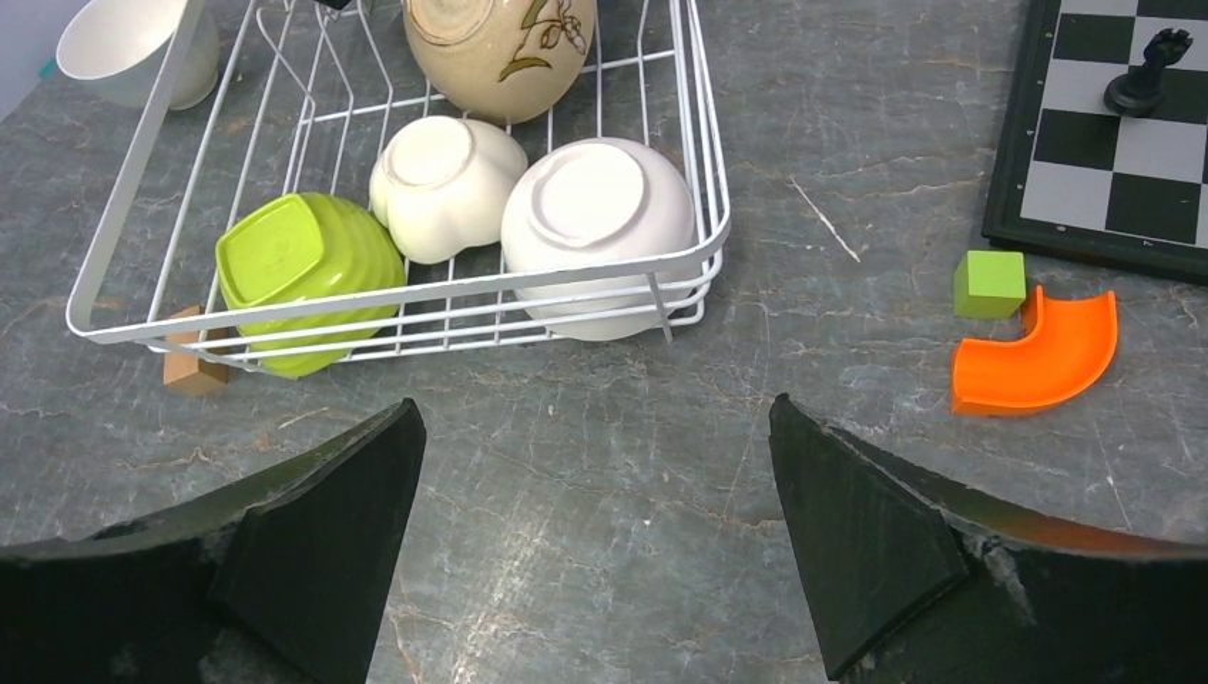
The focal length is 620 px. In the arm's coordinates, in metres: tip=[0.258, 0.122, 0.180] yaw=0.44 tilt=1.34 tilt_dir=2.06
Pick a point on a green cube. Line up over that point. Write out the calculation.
Green cube: pixel (989, 282)
Going straight down, the gripper lands at: (669, 527)
Gap right in the image ≈ 0.160 m
Gap up in the image ≈ 0.102 m
Image right, in the arm's axes = (cos(yaw), sin(yaw)) = (cos(0.44), sin(0.44)) = (0.905, 0.426)
Image up, in the arm's axes = (-sin(yaw), cos(yaw)) = (-0.426, 0.905)
Move = gap right × image right + gap up × image up = 0.160 × (0.905, 0.426) + 0.102 × (-0.426, 0.905) = (0.101, 0.160) m
Target = tip + move = (0.258, 0.122) + (0.101, 0.160) = (0.359, 0.282) m
Length of the move = √(0.101² + 0.160²) = 0.189 m
Lined up before the move (within 0.02 m)? 0.189 ≥ 0.02, so no
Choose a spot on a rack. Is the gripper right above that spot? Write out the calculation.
Rack: pixel (428, 292)
Going straight down, the gripper lands at: (669, 527)
Gap right in the image ≈ -0.081 m
Gap up in the image ≈ 0.077 m
Image right, in the arm's axes = (cos(yaw), sin(yaw)) = (cos(0.44), sin(0.44)) = (0.905, 0.426)
Image up, in the arm's axes = (-sin(yaw), cos(yaw)) = (-0.426, 0.905)
Move = gap right × image right + gap up × image up = -0.081 × (0.905, 0.426) + 0.077 × (-0.426, 0.905) = (-0.106, 0.035) m
Target = tip + move = (0.258, 0.122) + (-0.106, 0.035) = (0.152, 0.157) m
Length of the move = √((-0.106)² + 0.035²) = 0.112 m
Lined up (within 0.02 m)? 0.112 ≥ 0.02, so no
